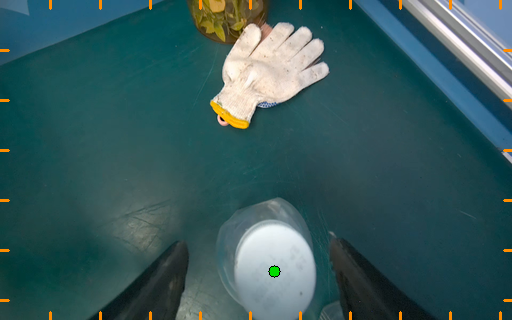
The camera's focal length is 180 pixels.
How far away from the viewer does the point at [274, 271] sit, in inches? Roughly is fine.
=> 3
